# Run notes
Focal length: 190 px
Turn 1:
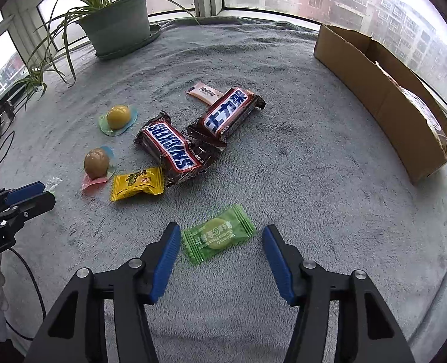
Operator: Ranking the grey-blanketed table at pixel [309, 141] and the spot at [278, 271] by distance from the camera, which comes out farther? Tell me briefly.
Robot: The grey-blanketed table at pixel [309, 141] is farther.
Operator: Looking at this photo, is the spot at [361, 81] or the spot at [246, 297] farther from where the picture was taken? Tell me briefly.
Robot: The spot at [361, 81], I'd say.
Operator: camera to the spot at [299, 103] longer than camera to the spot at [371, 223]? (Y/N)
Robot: Y
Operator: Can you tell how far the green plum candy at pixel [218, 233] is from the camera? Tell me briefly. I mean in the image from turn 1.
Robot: Roughly 11.9 cm.
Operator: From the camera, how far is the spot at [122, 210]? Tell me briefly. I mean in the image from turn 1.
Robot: Estimated at 12.9 cm.
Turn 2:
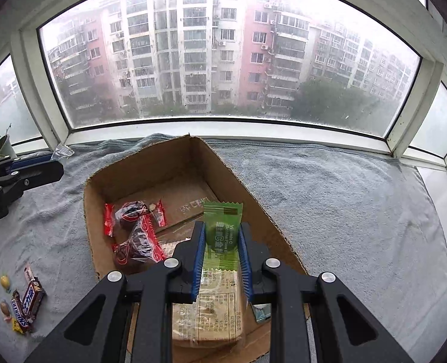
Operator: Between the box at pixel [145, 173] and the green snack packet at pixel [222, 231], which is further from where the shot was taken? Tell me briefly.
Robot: The box, by depth.
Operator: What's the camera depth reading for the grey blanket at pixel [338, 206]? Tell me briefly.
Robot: About 25.3 cm from the camera.
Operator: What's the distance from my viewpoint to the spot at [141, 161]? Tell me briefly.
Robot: It's roughly 23.0 cm from the lens.
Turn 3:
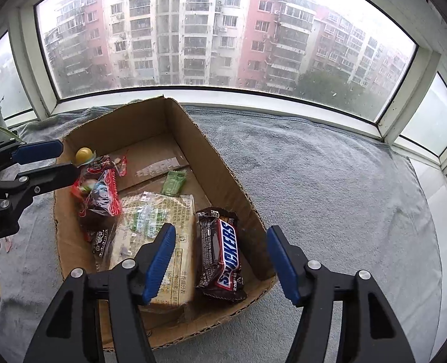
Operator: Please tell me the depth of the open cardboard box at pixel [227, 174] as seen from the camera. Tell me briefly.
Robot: 16.7 cm.
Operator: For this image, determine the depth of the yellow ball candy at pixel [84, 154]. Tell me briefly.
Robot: Approximately 17.5 cm.
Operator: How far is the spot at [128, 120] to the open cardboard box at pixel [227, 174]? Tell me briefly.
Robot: About 16.5 cm apart.
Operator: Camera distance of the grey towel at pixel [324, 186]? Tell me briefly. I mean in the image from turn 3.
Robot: Close to 24.6 cm.
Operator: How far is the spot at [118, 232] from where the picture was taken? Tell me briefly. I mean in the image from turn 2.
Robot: It's 19.7 cm away.
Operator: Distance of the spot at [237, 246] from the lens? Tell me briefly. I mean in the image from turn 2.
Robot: Approximately 11.0 cm.
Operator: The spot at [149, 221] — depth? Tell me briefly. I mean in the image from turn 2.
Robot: Close to 18.2 cm.
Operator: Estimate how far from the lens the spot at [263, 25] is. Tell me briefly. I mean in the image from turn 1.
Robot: I'd say 27.0 cm.
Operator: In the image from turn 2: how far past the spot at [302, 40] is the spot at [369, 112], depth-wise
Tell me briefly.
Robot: Approximately 9.4 cm.
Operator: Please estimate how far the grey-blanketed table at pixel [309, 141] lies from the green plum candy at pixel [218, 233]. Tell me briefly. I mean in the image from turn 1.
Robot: Roughly 11.1 cm.
